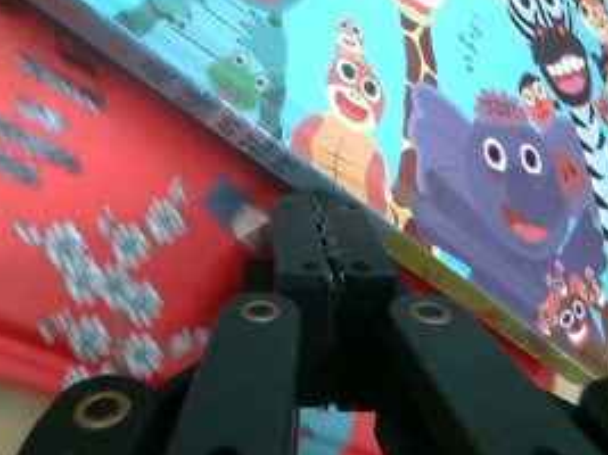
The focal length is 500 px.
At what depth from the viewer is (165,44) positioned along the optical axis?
0.09 metres

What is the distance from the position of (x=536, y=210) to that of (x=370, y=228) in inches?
3.11

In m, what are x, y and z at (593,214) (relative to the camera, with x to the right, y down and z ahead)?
(0.095, -0.004, 0.171)

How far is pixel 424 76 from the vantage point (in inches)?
4.81

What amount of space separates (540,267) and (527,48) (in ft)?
0.23

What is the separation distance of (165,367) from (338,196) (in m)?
0.05

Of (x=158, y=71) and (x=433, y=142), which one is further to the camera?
(x=433, y=142)

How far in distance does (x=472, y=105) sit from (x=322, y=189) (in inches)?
2.29

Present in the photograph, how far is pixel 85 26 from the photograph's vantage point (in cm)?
8.9

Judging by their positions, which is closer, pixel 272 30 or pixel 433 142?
pixel 272 30

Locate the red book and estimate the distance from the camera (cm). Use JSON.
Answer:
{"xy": [10, 183], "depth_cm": 8.3}

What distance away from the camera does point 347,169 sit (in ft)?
0.33

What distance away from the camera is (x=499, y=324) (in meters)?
0.14

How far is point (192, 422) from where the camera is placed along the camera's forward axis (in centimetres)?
5.1

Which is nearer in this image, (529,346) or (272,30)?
(272,30)

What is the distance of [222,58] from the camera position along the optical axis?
87mm

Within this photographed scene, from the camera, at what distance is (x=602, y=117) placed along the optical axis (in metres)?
0.18

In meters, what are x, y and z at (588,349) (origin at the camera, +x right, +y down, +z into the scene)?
(0.084, 0.036, 0.153)
